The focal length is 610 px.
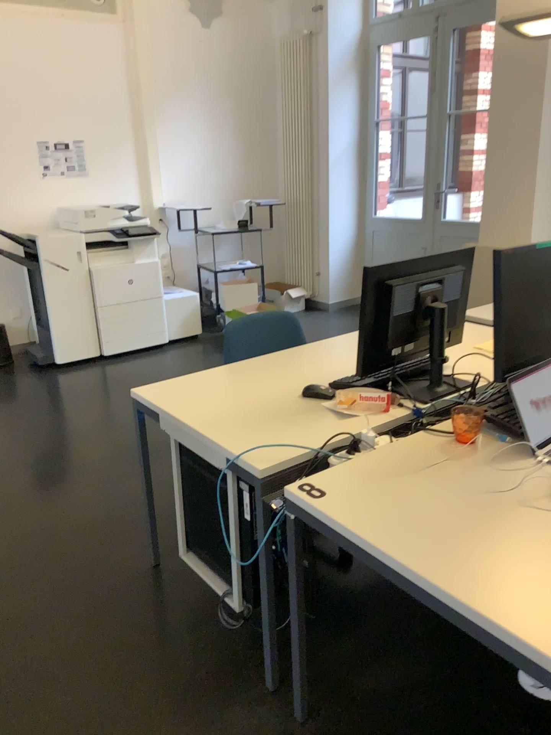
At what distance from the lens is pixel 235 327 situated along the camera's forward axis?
2.62 metres

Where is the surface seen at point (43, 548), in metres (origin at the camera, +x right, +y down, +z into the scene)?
(-0.95, 0.77, 2.50)

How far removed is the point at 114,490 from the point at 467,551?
2054 millimetres

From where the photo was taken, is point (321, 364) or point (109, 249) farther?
point (109, 249)

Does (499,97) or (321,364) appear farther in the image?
(499,97)

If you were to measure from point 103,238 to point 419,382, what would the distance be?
3.47m

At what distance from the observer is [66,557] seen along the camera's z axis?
2.43 metres

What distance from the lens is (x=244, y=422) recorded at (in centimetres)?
187

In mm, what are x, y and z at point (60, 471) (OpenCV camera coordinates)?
(-1101, 573, 3139)

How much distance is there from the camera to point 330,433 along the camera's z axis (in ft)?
5.81

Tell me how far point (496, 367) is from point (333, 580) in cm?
104

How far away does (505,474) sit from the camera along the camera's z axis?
1.50 meters

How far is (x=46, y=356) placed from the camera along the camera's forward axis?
15.5 ft

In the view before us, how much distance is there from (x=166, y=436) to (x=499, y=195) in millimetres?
2547

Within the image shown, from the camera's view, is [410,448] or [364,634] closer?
[410,448]

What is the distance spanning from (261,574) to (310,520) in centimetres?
54

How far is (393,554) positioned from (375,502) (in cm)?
19

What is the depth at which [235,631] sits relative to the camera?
6.64 ft

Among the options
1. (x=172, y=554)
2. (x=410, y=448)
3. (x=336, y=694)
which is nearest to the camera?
(x=410, y=448)

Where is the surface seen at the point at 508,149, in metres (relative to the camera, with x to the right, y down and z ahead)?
(1.30, -1.17, 3.40)

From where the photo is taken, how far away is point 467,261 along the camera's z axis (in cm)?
212

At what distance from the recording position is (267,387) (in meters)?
2.13

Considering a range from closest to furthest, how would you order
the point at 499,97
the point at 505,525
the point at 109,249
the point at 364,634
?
1. the point at 505,525
2. the point at 364,634
3. the point at 499,97
4. the point at 109,249
